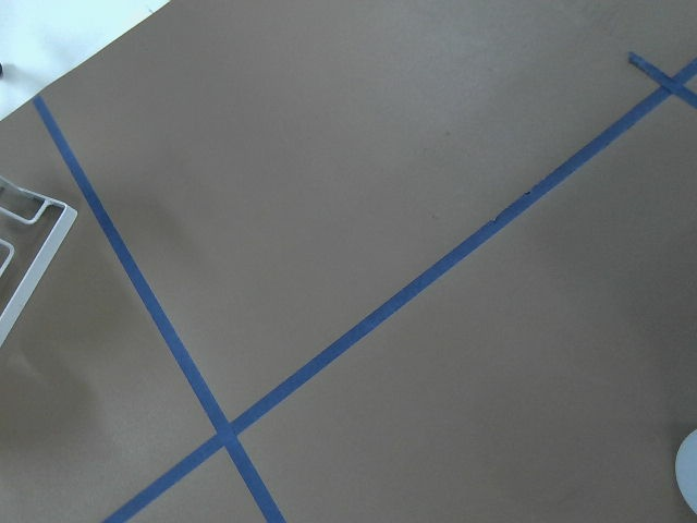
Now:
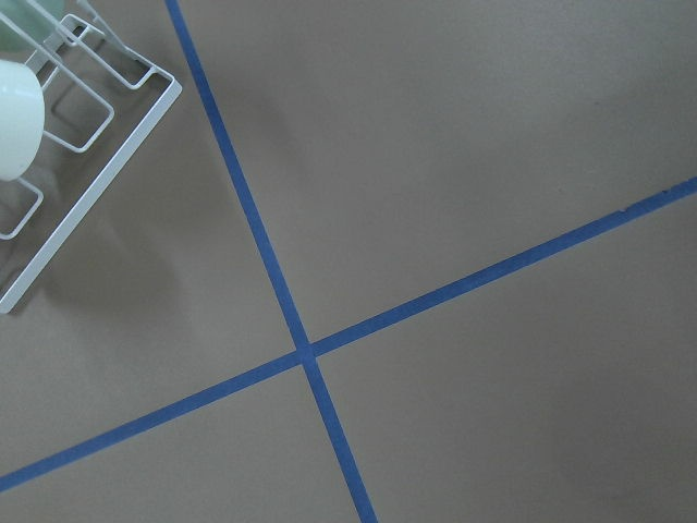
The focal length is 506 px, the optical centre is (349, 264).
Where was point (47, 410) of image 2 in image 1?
out of view
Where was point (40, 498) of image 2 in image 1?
out of view
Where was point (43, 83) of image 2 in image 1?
out of view
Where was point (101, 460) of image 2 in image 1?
out of view
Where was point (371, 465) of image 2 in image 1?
out of view
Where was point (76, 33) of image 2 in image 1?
out of view
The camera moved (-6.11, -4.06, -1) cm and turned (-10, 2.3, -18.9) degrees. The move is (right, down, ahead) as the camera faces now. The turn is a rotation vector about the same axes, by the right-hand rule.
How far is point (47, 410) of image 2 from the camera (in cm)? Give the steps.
Same point in image 1: out of view, so can't triangulate
Depth by eye: about 33.0 cm
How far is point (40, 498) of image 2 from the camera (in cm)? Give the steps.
Same point in image 1: out of view, so can't triangulate
Depth by eye: about 32.1 cm
